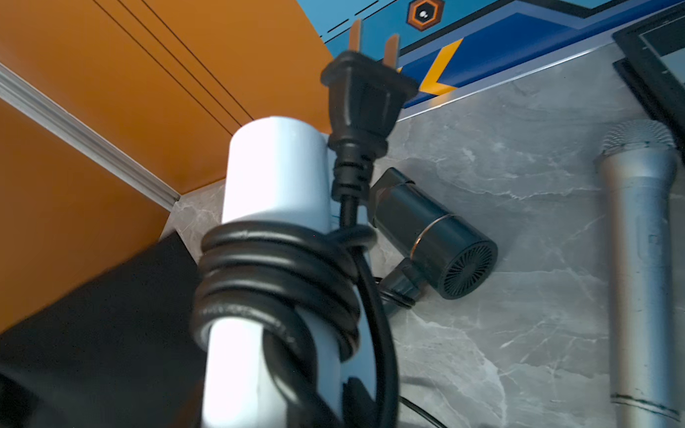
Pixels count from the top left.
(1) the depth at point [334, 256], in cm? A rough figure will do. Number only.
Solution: 7
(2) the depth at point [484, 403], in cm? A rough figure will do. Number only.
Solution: 31
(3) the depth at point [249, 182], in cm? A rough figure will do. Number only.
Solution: 8
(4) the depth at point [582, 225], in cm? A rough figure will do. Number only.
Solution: 35
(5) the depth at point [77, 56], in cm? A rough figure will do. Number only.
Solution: 53
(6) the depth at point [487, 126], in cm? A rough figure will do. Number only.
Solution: 46
